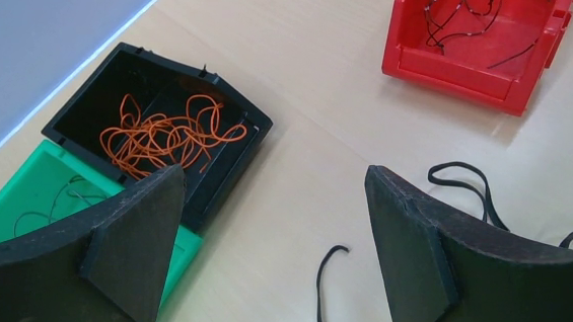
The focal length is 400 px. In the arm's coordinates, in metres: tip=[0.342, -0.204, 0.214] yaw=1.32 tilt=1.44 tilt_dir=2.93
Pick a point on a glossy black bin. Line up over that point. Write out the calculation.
Glossy black bin: at (161, 83)
Where the gripper would land: (363, 274)
Error right in the picture ≈ -0.188 m
Error up in the picture ≈ 0.199 m
Picture right, in the arm's axes = (cos(yaw), sin(yaw)) = (cos(1.32), sin(1.32)) = (0.248, 0.969)
Picture up, in the arm's axes = (-sin(yaw), cos(yaw)) = (-0.969, 0.248)
Move = error right × picture right + error up × picture up = -0.188 × (0.248, 0.969) + 0.199 × (-0.969, 0.248) = (-0.239, -0.133) m
Goal = tip + move = (0.342, -0.204) + (-0.239, -0.133) = (0.103, -0.337) m
Distance to move = √((-0.239)² + (-0.133)²) = 0.274 m
Lined up already (within 0.02 m)? 0.274 ≥ 0.02, so no
